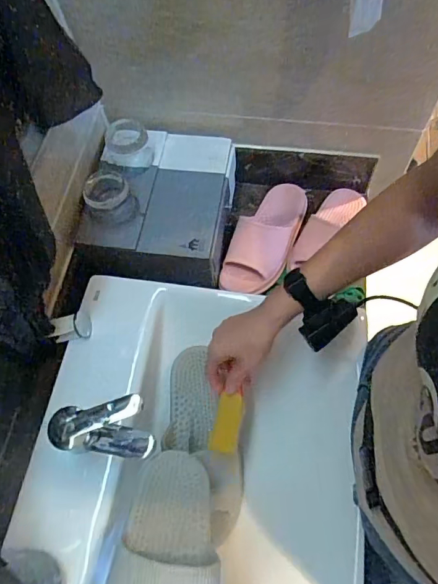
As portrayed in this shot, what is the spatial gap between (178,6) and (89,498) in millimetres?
685

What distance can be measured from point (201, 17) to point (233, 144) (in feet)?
0.736

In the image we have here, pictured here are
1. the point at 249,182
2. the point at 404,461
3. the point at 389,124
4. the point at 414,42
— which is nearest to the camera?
the point at 404,461

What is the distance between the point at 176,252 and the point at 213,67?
300 millimetres

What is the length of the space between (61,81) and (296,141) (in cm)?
40.7

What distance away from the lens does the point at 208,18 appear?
0.594m

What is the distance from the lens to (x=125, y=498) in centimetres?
58.1

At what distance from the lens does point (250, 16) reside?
0.584 meters

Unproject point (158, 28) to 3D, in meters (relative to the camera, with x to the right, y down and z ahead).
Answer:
(-0.089, -0.384, 0.615)

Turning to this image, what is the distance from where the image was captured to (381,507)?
0.404 meters

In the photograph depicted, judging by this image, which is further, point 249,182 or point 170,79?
point 249,182

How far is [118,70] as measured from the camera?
0.691 m

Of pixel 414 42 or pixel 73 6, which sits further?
pixel 73 6

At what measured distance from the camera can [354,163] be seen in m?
0.773

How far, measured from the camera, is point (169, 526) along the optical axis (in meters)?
0.477

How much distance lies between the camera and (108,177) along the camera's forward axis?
703 mm

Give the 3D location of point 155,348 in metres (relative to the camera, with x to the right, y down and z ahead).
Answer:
(-0.092, 0.081, 0.652)

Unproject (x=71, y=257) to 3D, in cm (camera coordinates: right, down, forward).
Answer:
(-23.2, -5.7, 69.7)

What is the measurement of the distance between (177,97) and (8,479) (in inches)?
24.18

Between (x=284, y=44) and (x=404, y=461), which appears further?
(x=284, y=44)

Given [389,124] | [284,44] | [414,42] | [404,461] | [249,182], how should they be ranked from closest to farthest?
[404,461], [414,42], [284,44], [389,124], [249,182]

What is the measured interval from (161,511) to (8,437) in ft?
0.676

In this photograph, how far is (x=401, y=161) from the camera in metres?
0.755
